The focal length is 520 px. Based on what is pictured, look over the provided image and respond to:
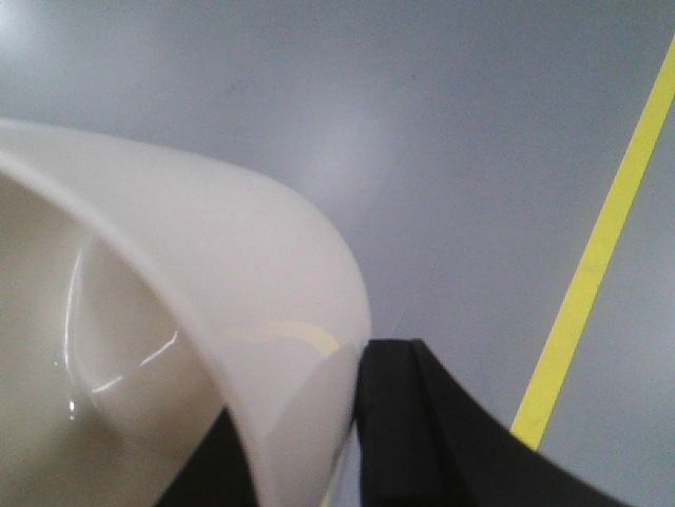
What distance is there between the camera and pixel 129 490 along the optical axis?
5.69 inches

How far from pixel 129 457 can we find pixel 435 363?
0.334 ft

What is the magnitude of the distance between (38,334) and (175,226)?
0.328 feet

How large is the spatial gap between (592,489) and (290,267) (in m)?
0.059

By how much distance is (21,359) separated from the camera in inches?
5.97

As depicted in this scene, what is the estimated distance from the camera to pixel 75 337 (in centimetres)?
16.0

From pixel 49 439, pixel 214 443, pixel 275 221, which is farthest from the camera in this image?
pixel 49 439

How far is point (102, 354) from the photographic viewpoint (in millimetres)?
161

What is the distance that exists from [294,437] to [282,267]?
30 millimetres

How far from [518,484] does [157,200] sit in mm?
66

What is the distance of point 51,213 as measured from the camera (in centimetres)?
14.0

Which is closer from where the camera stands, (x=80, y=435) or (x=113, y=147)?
(x=113, y=147)

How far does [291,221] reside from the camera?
0.115 m

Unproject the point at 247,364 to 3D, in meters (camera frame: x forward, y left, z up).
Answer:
(0.074, 0.013, -0.018)

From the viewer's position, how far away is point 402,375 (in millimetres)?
101

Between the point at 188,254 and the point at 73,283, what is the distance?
9.4 centimetres

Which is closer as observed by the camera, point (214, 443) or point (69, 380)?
point (214, 443)

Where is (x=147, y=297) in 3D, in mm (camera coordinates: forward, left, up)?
(157, 57, -18)

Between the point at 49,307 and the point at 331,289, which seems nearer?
the point at 331,289

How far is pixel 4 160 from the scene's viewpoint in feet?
0.231

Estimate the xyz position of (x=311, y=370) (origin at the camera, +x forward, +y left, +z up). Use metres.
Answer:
(0.089, 0.005, -0.023)

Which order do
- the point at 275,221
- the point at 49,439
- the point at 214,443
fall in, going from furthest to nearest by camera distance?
the point at 49,439 > the point at 275,221 > the point at 214,443

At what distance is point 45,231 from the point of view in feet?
0.464
